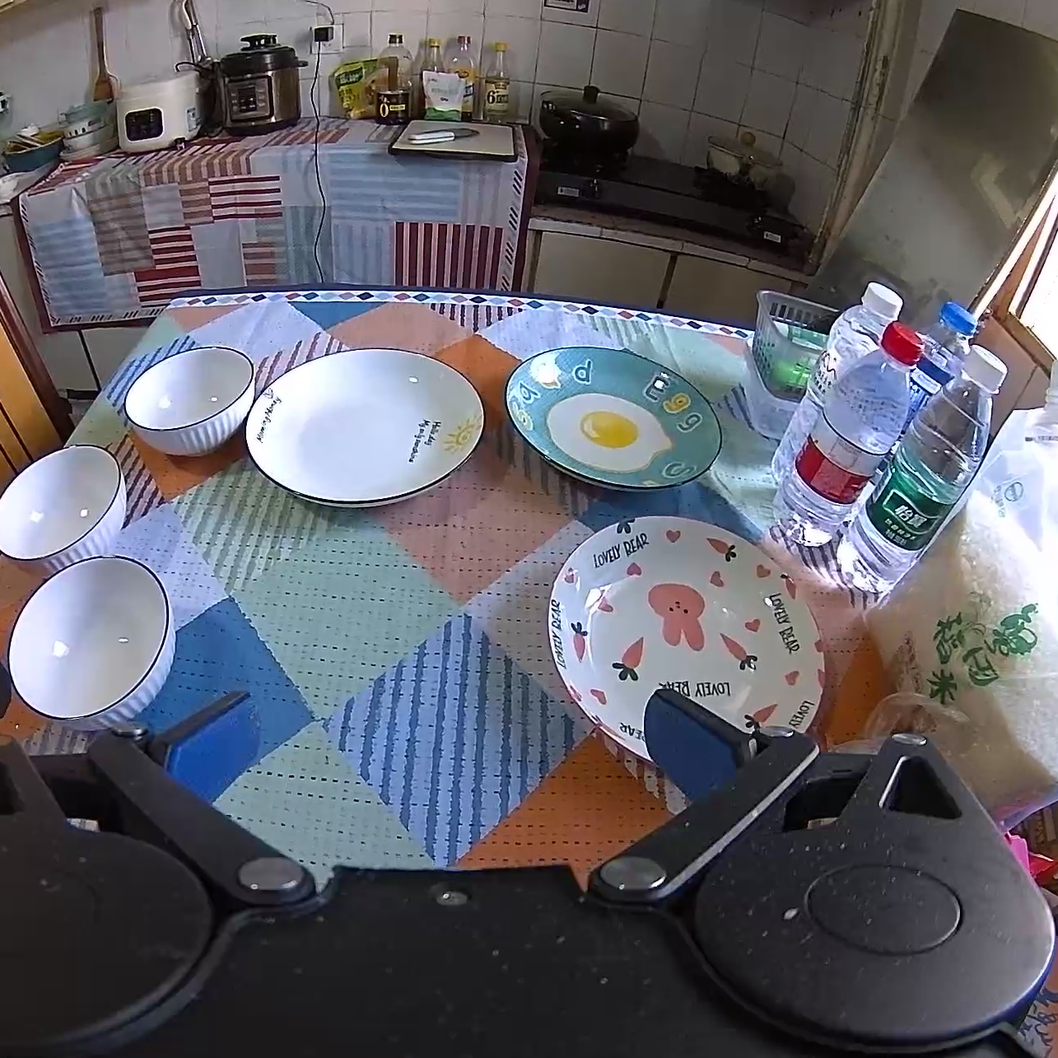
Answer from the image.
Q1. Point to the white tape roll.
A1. I can't see the white tape roll here.

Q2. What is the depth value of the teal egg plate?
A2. 21.8 inches

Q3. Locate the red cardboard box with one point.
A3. This photo doesn't show any red cardboard box.

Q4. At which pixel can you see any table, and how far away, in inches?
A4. (x=378, y=581), 17.2 inches

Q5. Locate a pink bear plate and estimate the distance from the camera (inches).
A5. (x=687, y=628), 16.2 inches

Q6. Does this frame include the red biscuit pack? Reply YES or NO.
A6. NO

